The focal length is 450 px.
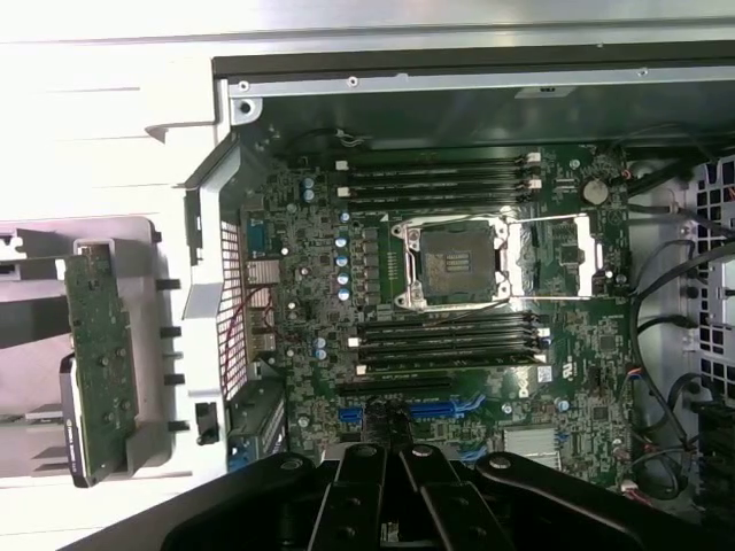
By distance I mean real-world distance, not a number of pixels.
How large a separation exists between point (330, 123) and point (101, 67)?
22.8cm

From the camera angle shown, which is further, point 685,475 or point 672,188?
point 672,188

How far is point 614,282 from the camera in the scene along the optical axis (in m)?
0.363

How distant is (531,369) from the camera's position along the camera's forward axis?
1.198ft

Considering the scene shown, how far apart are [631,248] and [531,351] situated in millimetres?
121

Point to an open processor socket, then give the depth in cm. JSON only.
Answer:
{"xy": [454, 262], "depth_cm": 35.8}

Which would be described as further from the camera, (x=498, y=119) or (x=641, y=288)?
(x=641, y=288)

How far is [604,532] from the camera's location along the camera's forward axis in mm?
80

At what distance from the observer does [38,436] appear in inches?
14.31

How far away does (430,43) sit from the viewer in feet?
1.219

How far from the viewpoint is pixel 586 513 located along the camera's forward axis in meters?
0.083

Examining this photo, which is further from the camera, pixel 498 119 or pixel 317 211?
pixel 317 211

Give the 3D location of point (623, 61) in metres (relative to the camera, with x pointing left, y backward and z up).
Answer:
(-0.120, -0.209, 0.103)

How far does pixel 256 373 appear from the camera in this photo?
1.085ft

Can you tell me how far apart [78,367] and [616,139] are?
419mm

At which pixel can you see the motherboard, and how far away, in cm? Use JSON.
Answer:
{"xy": [459, 344], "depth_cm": 36.0}

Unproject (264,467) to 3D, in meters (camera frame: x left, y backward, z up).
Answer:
(0.022, -0.099, -0.041)

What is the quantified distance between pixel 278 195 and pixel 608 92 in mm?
231

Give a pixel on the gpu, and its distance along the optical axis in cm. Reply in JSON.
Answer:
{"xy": [99, 349], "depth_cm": 31.2}

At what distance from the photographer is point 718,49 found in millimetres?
210
